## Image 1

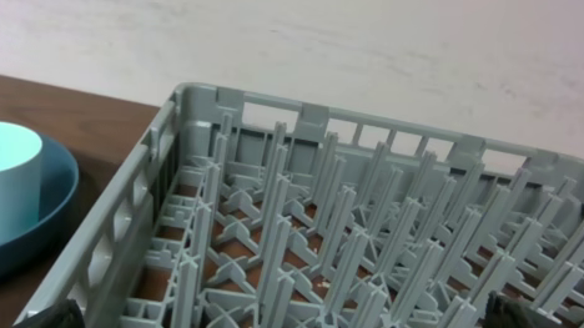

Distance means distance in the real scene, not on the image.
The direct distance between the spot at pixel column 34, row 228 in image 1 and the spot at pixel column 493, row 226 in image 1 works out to 43.2 centimetres.
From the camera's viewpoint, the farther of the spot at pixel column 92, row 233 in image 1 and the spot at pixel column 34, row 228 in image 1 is the spot at pixel column 34, row 228 in image 1.
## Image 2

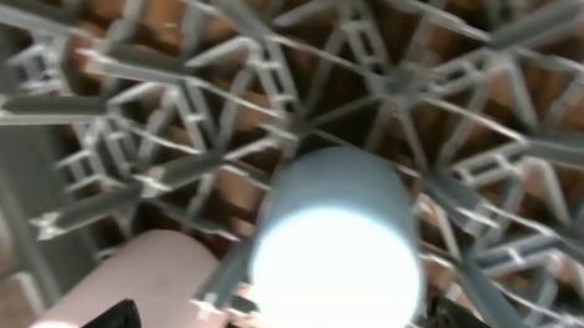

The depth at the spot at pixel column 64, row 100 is 19.9 centimetres.
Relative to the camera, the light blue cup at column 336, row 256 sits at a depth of 13.8 centimetres.
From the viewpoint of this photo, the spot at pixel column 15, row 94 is 23.4 centimetres away.
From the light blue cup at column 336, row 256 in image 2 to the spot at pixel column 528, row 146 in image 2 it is 12.6 centimetres.
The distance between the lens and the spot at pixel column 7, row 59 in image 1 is 58.0 centimetres.
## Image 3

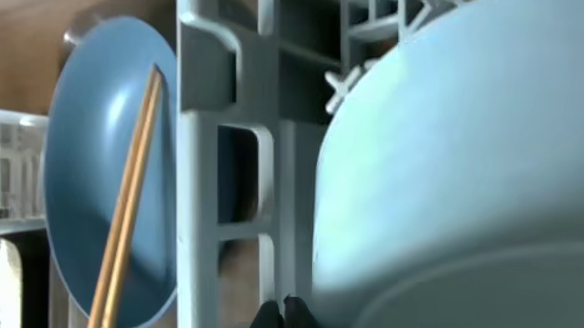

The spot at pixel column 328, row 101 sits 18.3 centimetres from the camera.
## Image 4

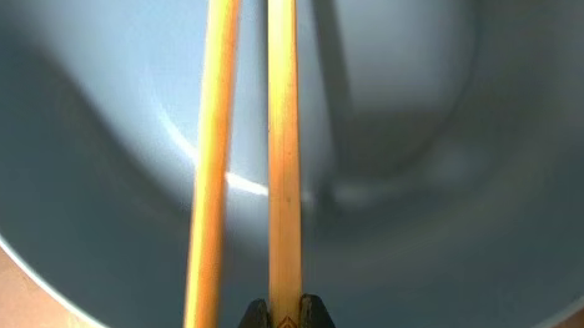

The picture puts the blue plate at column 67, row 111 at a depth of 12.6 centimetres.
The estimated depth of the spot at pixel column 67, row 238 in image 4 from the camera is 10.3 centimetres.
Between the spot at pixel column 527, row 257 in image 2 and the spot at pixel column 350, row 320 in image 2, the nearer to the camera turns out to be the spot at pixel column 350, row 320 in image 2.
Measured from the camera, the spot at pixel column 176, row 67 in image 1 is 58.4 centimetres away.
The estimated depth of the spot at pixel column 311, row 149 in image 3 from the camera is 17.0 centimetres.
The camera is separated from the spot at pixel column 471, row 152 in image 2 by 21.5 centimetres.
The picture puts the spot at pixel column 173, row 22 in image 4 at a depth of 14.1 centimetres.
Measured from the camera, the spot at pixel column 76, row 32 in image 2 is 23.1 centimetres away.
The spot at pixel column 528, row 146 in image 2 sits 20.3 centimetres from the camera.
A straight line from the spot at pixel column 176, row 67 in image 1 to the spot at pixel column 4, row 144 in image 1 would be 31.9 centimetres long.
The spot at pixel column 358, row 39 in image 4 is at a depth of 14.1 centimetres.
